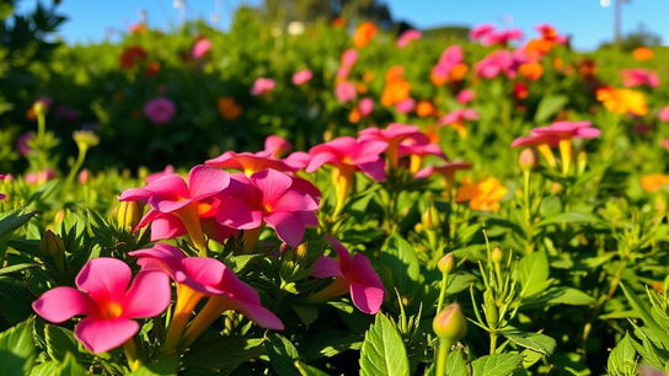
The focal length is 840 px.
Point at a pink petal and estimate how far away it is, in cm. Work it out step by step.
Pixel: (105, 333)
Edges: (76, 337), (138, 329)
Apparent span = √((138 - 76)² + (337 - 329)²) = 63 px
True span ≈ 2.1 cm
Depth = focal length × true span / apparent span = 840 × 2.1 / 63 = 28.0 cm
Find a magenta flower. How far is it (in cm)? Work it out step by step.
Pixel: (199, 289)
Edges: (130, 253), (282, 328)
Apparent span = √((282 - 130)² + (328 - 253)²) = 169 px
True span ≈ 6.2 cm
Depth = focal length × true span / apparent span = 840 × 6.2 / 169 = 30.8 cm
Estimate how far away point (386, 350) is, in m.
0.341
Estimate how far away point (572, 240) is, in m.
0.581
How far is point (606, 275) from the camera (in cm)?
55.3
